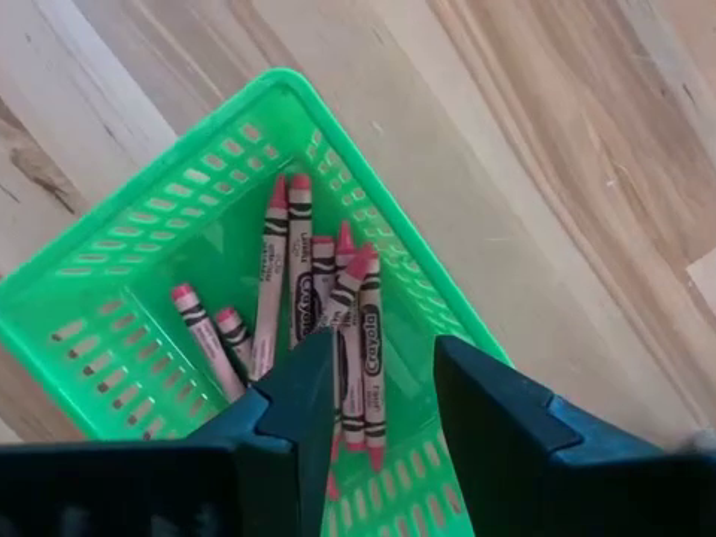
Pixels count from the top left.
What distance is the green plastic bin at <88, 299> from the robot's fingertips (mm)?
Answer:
117
